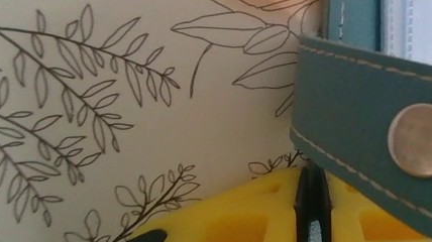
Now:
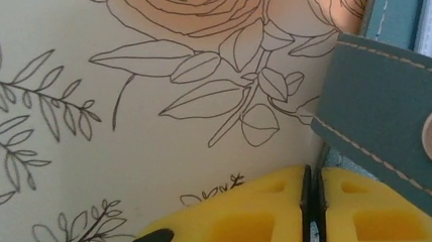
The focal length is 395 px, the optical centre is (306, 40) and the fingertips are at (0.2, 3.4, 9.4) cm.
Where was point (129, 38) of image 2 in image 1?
[208, 9]
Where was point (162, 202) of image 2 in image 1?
[231, 169]
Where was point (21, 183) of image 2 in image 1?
[106, 145]
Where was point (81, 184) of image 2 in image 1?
[160, 148]
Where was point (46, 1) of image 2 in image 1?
out of view
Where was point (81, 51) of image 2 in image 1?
[164, 20]
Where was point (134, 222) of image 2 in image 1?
[206, 187]
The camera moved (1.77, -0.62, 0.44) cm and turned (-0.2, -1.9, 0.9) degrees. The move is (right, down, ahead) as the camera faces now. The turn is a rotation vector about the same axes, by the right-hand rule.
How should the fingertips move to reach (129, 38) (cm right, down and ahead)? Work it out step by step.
Same point in image 1: (208, 9)
Lens distortion: small
Corrected for the turn = (208, 9) rotated by (0.2, 1.9, -0.9) degrees = (221, 9)
Disparity in x = 221 - 129 = 92 px
Pixels from centre = 221 - 306 = -85 px
Depth = (focal length * move right - pixels from centre * move ahead) / disparity = (395 * 1.77 - (-85) * 0.44) / 92 = (699.15 - (-37.4)) / 92 = 736.55 / 92 = 8.0 cm
Right of the camera = (x - centre x) * depth / focal length = (129 - 306) * 8.0 / 395 = -3.6 cm
Down from the camera = (y - centre y) * depth / focal length = (38 - 40) * 8.0 / 395 = 0.0 cm
Offset = (right, down, depth) - fingertips = (-3.6, 0.0, 8.0) - (0.2, 3.4, 9.4) = (-3.8, -3.4, -1.4) cm
Would closing now pinch that exact spot? no
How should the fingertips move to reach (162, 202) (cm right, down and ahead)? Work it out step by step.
Same point in image 1: (231, 169)
Lens distortion: small
Corrected for the turn = (231, 169) rotated by (0.2, 1.9, -0.9) degrees = (247, 168)
Disparity in x = 247 - 162 = 85 px
Pixels from centre = 247 - 306 = -59 px
Depth = (focal length * move right - pixels from centre * move ahead) / disparity = (395 * 1.77 - (-59) * 0.44) / 85 = (699.15 - (-25.96)) / 85 = 725.11 / 85 = 8.5 cm
Right of the camera = (x - centre x) * depth / focal length = (162 - 306) * 8.5 / 395 = -3.1 cm
Down from the camera = (y - centre y) * depth / focal length = (202 - 40) * 8.5 / 395 = 3.5 cm
Offset = (right, down, depth) - fingertips = (-3.1, 3.5, 8.5) - (0.2, 3.4, 9.4) = (-3.3, 0.1, -0.9) cm
Would closing now pinch that exact spot? maybe
